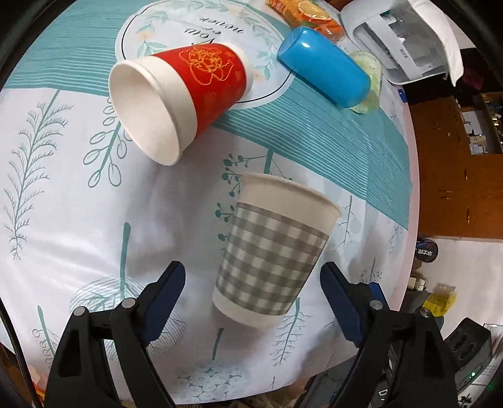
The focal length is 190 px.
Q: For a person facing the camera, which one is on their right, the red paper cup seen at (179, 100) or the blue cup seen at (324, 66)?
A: the red paper cup
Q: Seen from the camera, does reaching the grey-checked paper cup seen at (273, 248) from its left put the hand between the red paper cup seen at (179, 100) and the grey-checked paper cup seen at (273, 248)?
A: yes
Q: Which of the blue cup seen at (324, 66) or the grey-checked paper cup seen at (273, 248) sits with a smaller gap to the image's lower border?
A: the grey-checked paper cup
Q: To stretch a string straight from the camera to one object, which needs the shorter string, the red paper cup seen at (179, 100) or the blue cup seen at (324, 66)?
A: the red paper cup
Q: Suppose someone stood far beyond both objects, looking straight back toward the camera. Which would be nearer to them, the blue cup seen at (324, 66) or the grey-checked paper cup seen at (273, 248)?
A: the blue cup
